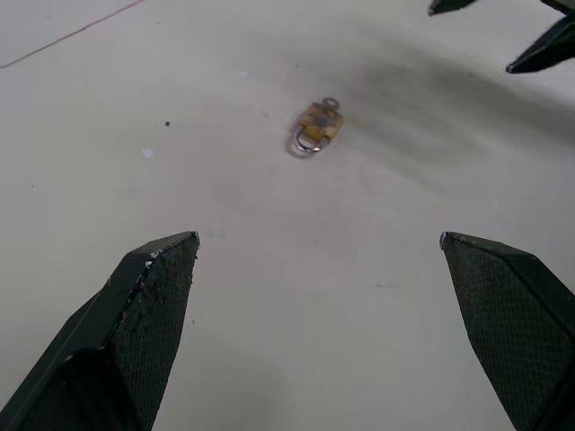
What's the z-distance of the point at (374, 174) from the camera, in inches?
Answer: 8 inches
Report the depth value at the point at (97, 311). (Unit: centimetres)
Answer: 6 centimetres
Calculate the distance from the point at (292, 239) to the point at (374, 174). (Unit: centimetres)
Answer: 7 centimetres
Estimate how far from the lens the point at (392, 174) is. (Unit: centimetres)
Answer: 21 centimetres
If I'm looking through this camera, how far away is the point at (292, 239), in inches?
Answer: 7 inches
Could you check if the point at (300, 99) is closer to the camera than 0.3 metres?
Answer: yes
